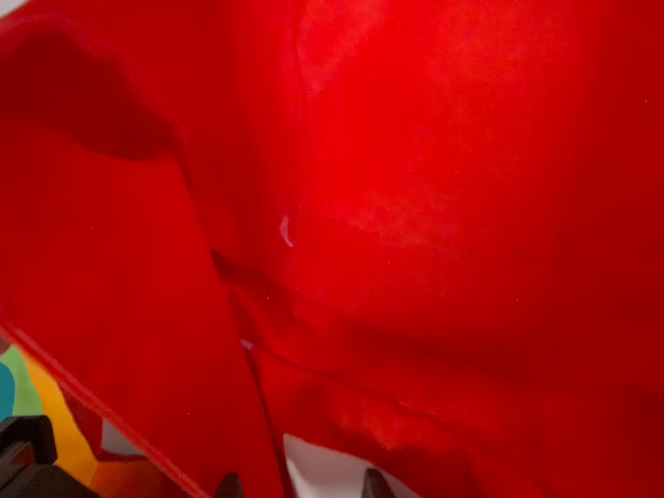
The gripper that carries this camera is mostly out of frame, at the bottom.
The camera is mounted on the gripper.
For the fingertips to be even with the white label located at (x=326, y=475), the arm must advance 6 mm.
